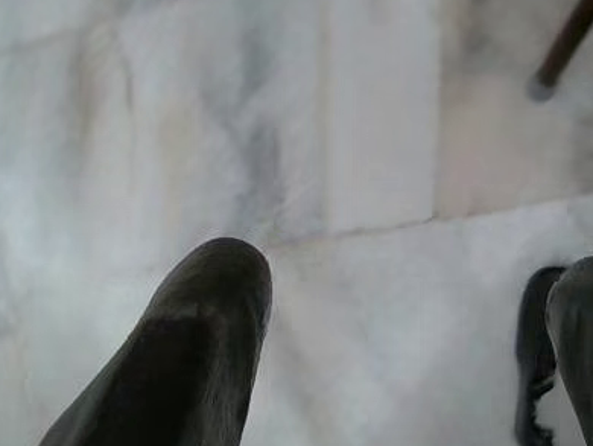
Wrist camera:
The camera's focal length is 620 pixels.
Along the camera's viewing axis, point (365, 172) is 66.3 centimeters out.
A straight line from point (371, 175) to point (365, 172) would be 0.7 centimeters long.
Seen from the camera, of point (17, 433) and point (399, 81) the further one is point (17, 433).
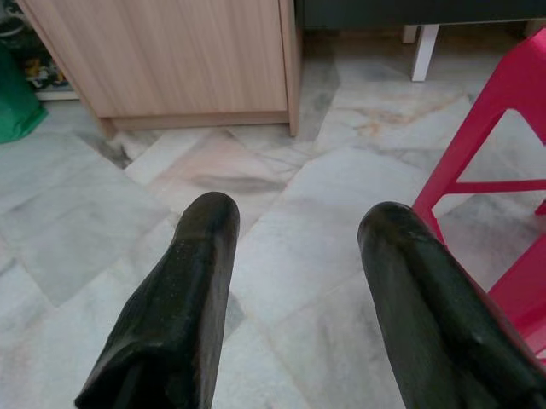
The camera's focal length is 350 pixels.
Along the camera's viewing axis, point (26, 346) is 68.0 centimeters out.
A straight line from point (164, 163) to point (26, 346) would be 52.4 centimeters long.
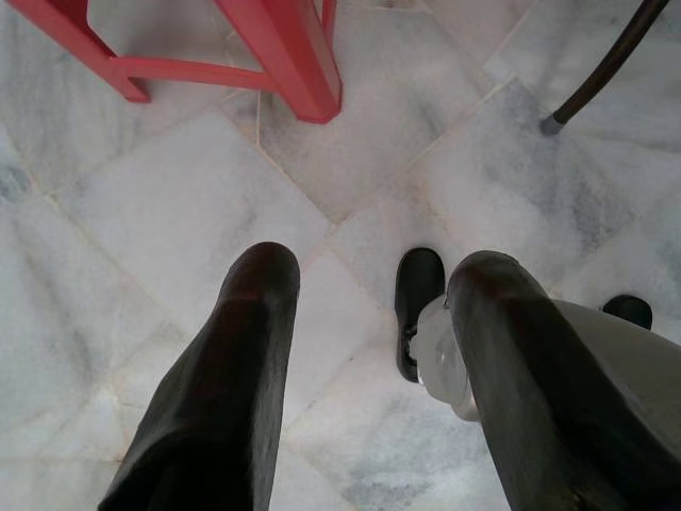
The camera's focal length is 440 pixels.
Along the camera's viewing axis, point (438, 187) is 63.4 centimeters out.
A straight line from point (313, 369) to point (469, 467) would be 27.8 centimeters long.
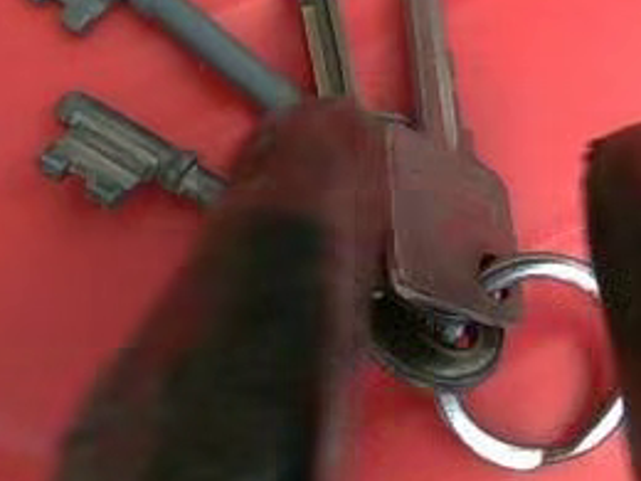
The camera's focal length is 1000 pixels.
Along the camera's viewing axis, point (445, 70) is 12.6 centimeters out.
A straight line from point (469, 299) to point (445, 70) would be 3.6 centimeters long.
